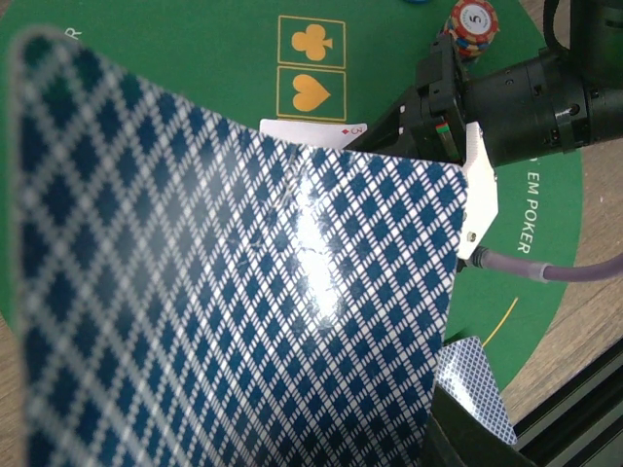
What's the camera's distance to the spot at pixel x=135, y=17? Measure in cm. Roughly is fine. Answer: 29 centimetres
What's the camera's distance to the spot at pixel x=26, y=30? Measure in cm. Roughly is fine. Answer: 28 centimetres
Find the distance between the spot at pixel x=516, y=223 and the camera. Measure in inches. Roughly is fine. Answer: 12 inches
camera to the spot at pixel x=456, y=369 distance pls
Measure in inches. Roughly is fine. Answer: 11 inches
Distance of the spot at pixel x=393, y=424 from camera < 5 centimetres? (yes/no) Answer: no
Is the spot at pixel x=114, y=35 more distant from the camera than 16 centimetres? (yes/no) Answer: yes
